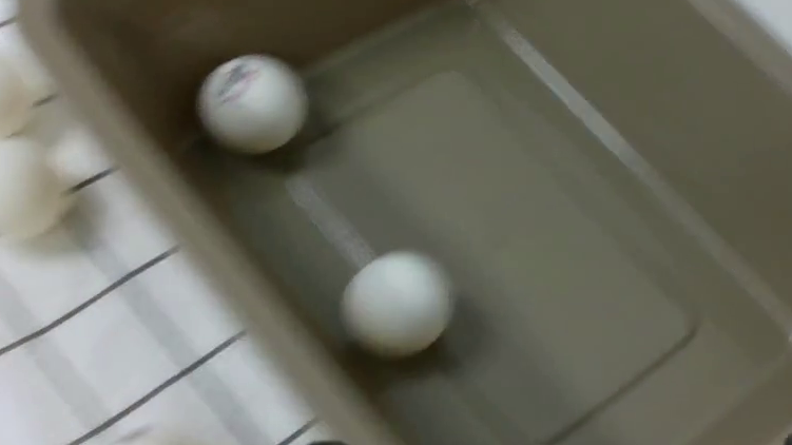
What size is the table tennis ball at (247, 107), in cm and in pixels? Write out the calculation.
Real size ≈ 4.3 cm
Endpoints: (206, 128), (300, 81)
Size in the image = sqrt((300 - 206)^2 + (128 - 81)^2) = 105 px
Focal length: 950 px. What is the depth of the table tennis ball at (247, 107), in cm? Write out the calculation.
Distance = focal length * real size / size in the image = 950 * 4.3 / 105 = 38.9 cm
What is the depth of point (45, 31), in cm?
32.1
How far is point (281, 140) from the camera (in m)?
0.41
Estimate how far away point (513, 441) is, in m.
0.38
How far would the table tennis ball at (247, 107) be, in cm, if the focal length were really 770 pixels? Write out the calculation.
Distance = focal length * real size / size in the image = 770 * 4.3 / 105 = 31.5 cm
